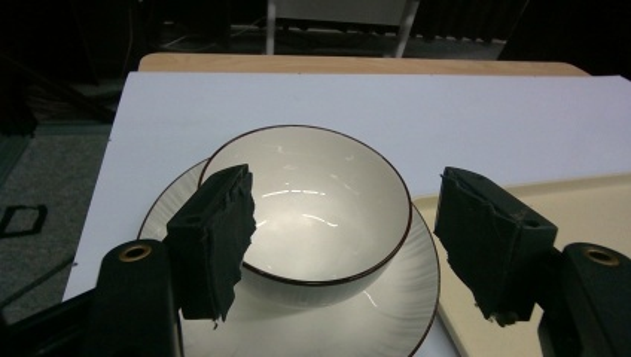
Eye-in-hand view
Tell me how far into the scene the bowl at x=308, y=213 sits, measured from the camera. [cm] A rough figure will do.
24
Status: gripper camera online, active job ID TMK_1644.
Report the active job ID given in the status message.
TMK_1644
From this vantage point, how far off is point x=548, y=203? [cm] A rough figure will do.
30
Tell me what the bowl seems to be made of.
Glazed ceramic
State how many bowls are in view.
There is one bowl.
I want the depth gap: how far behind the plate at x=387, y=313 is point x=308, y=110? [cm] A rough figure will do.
17
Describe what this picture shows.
A white bowl with a dark brown rim sits on a matching plate between two black gripper fingers, with a cream tray to the right on a white tabletop.
